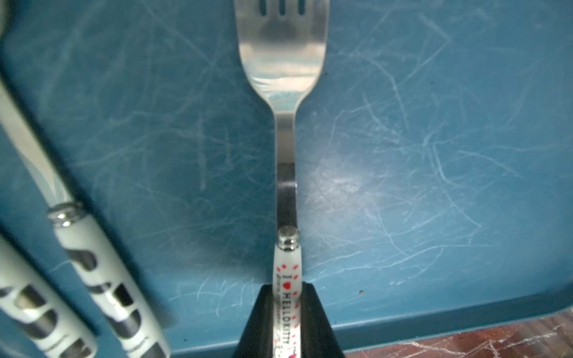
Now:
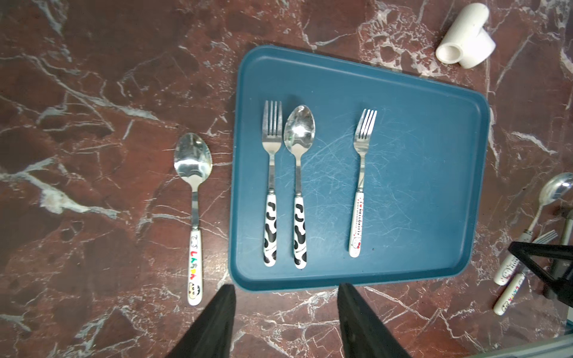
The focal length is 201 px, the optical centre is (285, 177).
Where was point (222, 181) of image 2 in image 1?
out of view
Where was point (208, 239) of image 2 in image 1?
out of view
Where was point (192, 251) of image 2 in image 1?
out of view
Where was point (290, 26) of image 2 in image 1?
out of view
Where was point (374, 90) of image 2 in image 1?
out of view
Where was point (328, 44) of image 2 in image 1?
out of view
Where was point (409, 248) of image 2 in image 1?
[455, 280]
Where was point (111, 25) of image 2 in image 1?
out of view
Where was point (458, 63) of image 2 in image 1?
out of view
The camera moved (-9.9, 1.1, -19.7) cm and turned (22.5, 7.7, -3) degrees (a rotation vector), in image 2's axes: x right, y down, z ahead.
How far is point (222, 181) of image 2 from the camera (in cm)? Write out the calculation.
In image 1: out of view, so can't triangulate
Estimated depth ≈ 23.6 cm
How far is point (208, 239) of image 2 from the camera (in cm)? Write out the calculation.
In image 1: out of view, so can't triangulate
Estimated depth ≈ 23.7 cm
